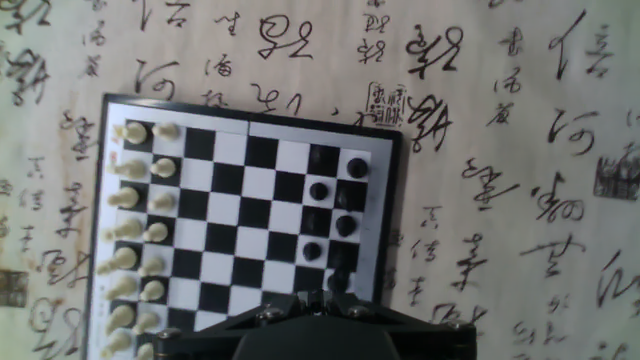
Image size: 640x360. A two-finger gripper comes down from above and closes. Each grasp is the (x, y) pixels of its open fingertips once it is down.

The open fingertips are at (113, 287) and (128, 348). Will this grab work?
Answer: No

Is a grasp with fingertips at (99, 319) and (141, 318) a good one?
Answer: Yes

